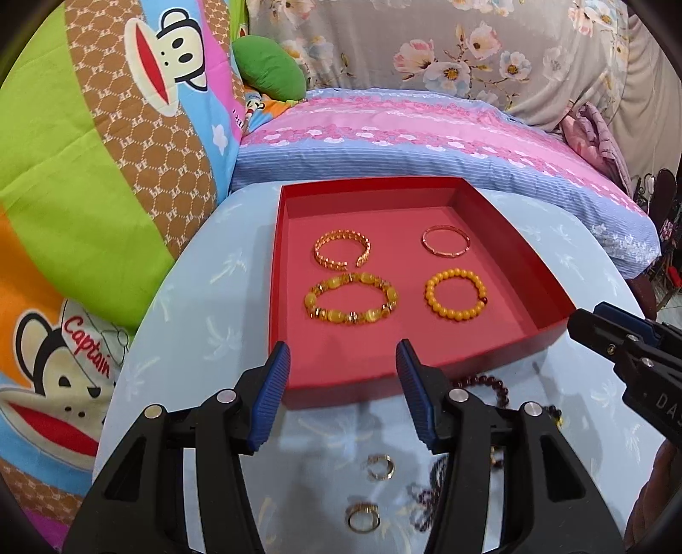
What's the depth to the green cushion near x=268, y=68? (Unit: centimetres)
62 centimetres
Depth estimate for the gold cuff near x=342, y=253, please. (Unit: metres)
0.28 metres
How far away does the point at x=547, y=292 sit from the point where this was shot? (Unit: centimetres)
19 centimetres
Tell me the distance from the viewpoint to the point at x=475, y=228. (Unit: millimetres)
296 millimetres
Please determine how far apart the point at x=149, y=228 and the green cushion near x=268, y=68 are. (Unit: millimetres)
728 millimetres
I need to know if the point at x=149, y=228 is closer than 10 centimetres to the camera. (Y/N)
N
